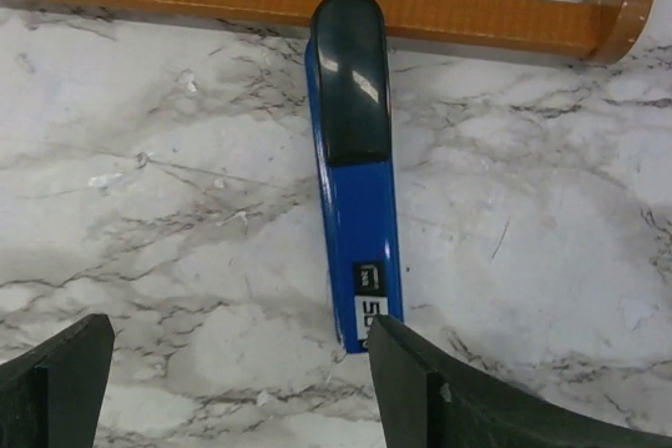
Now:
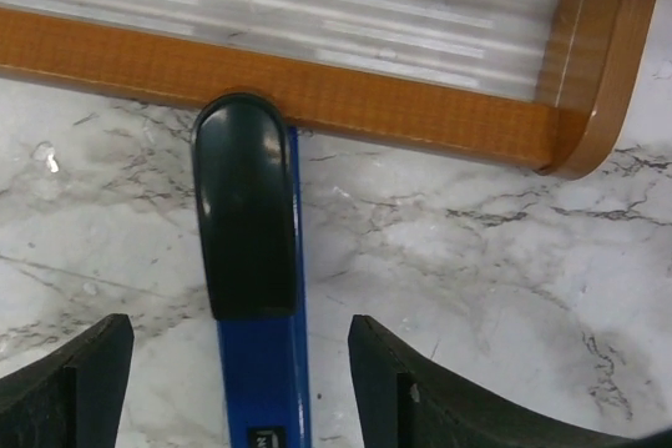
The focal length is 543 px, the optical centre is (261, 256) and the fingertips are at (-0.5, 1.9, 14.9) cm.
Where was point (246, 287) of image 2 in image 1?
[352, 136]
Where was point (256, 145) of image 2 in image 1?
[358, 29]
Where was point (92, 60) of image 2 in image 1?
out of view
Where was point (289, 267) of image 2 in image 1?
[385, 120]
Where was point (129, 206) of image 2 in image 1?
[250, 116]
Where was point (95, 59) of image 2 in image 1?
out of view
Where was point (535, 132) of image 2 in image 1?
[580, 24]
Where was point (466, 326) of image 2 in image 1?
[533, 205]
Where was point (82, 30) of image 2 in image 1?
out of view
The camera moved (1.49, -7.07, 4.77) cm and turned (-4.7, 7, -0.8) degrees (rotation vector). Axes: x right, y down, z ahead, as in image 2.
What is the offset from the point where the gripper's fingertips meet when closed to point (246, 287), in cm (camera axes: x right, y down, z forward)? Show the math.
Match in image 1: (352, 136)
Lens distortion: small
Without the rotation = (352, 136) rotated by (4.7, -7, 0.8) degrees = (288, 91)
Parallax in y = 91 − 287 = -196 px
Pixels from centre = 91 − 256 = -165 px
Depth = (focal length × move down − pixels from centre × move ahead) / parallax = (543 × (-7.07) − (-165) × 4.77) / (-196) = (-3839.01 − (-787.05)) / (-196) = -3051.96 / (-196) = 15.6 cm
Right of the camera = (x − centre x) × depth / focal length = (246 − 261) × 15.6 / 543 = -0.4 cm
Down from the camera = (y − centre y) × depth / focal length = (287 − 256) × 15.6 / 543 = 0.9 cm
From the fingertips = (right, down, depth) − fingertips = (-0.4, 0.9, 15.6) − (-0.5, 1.9, 14.9) = (0.1, -1.0, 0.7) cm
Would the fingertips close on that exact spot? maybe
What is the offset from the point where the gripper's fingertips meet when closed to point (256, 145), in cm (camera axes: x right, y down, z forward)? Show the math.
Match in image 1: (358, 29)
Lens distortion: small
Without the rotation = (358, 29) rotated by (4.7, -7, 0.8) degrees = (297, -20)
Parallax in y = -20 − 145 = -165 px
Pixels from centre = -20 − 256 = -276 px
Depth = (focal length × move down − pixels from centre × move ahead) / parallax = (543 × (-7.07) − (-276) × 4.77) / (-165) = (-3839.01 − (-1316.52)) / (-165) = -2522.49 / (-165) = 15.3 cm
Right of the camera = (x − centre x) × depth / focal length = (256 − 261) × 15.3 / 543 = -0.1 cm
Down from the camera = (y − centre y) × depth / focal length = (145 − 256) × 15.3 / 543 = -3.1 cm
From the fingertips = (right, down, depth) − fingertips = (-0.1, -3.1, 15.3) − (-0.5, 1.9, 14.9) = (0.4, -5.0, 0.4) cm
Would the fingertips close on that exact spot? no
